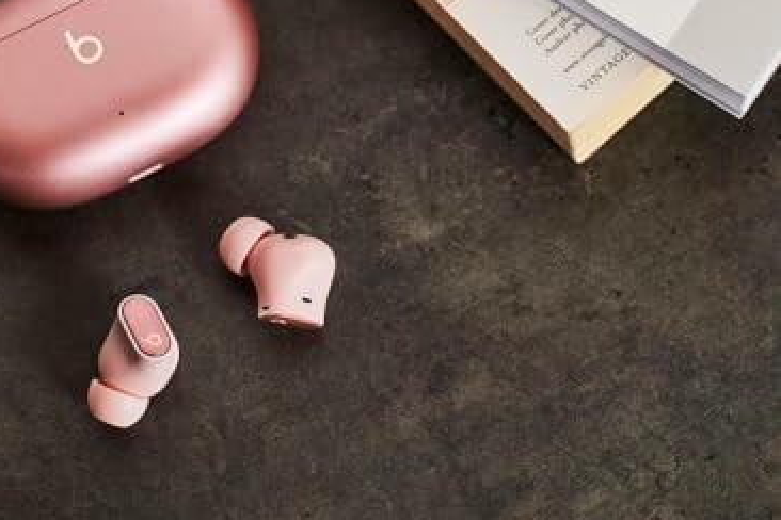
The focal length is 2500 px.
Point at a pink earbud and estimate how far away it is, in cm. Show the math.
Location: (133, 363)
Endpoints: (112, 425), (152, 301)
Size in pixels = √((152 − 112)² + (425 − 301)²) = 130 px
True size ≈ 2.8 cm
Distance from the camera = focal length × true size / size in pixels = 2500 × 2.8 / 130 = 53.8 cm
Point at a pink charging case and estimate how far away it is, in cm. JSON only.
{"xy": [97, 73], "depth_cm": 54.1}
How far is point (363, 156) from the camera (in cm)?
57.3
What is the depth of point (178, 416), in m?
0.553
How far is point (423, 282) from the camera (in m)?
0.564
